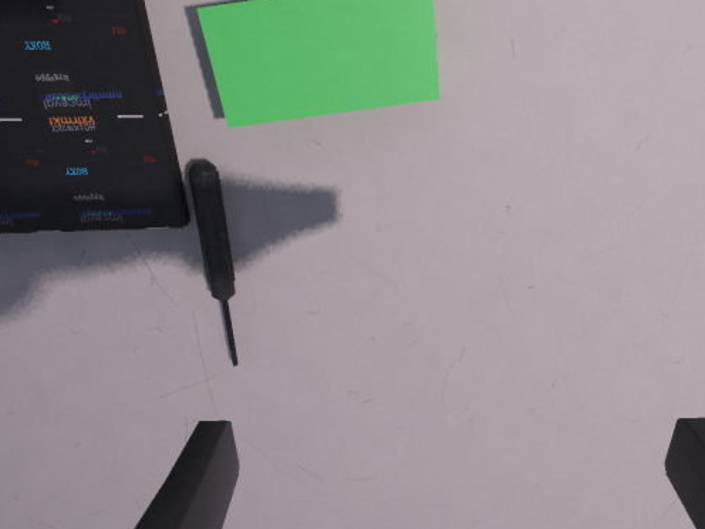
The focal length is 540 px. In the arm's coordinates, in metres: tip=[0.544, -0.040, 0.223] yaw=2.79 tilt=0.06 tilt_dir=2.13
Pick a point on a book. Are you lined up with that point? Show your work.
Book: pixel (46, 100)
Going straight down, the gripper lands at: (400, 172)
Offset right in the image ≈ -0.149 m
Offset up in the image ≈ 0.038 m
Image right, in the arm's axes = (cos(yaw), sin(yaw)) = (cos(2.79), sin(2.79)) = (-0.939, 0.344)
Image up, in the arm's axes = (-sin(yaw), cos(yaw)) = (-0.344, -0.939)
Move = offset right × image right + offset up × image up = -0.149 × (-0.939, 0.344) + 0.038 × (-0.344, -0.939) = (0.127, -0.087) m
New position = tip + move = (0.544, -0.040) + (0.127, -0.087) = (0.671, -0.127) m
Length of the move = √(0.127² + (-0.087)²) = 0.154 m
Lined up (within 0.02 m)? 0.154 ≥ 0.02, so no
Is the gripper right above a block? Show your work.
Block: pixel (324, 51)
Going straight down, the gripper lands at: (400, 172)
Offset right in the image ≈ -0.030 m
Offset up in the image ≈ 0.055 m
Image right, in the arm's axes = (cos(yaw), sin(yaw)) = (cos(2.79), sin(2.79)) = (-0.939, 0.344)
Image up, in the arm's axes = (-sin(yaw), cos(yaw)) = (-0.344, -0.939)
Move = offset right × image right + offset up × image up = -0.030 × (-0.939, 0.344) + 0.055 × (-0.344, -0.939) = (0.009, -0.062) m
New position = tip + move = (0.544, -0.040) + (0.009, -0.062) = (0.553, -0.102) m
Length of the move = √(0.009² + (-0.062)²) = 0.063 m
Lined up (within 0.02 m)? 0.063 ≥ 0.02, so no
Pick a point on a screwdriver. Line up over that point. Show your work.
Screwdriver: pixel (213, 238)
Going straight down, the gripper lands at: (400, 172)
Offset right in the image ≈ -0.090 m
Offset up in the image ≈ -0.025 m
Image right, in the arm's axes = (cos(yaw), sin(yaw)) = (cos(2.79), sin(2.79)) = (-0.939, 0.344)
Image up, in the arm's axes = (-sin(yaw), cos(yaw)) = (-0.344, -0.939)
Move = offset right × image right + offset up × image up = -0.090 × (-0.939, 0.344) + (-0.025) × (-0.344, -0.939) = (0.093, -0.007) m
New position = tip + move = (0.544, -0.040) + (0.093, -0.007) = (0.637, -0.047) m
Length of the move = √(0.093² + (-0.007)²) = 0.093 m
Lined up before the move (within 0.02 m)? 0.093 ≥ 0.02, so no
